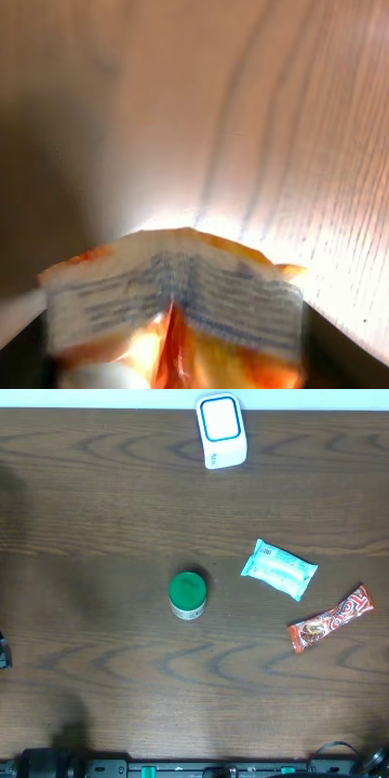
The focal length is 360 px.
In the wrist camera view, aligning the jaws with the orange packet at (x=179, y=306) takes a move of 0 cm to the right and 2 cm up.
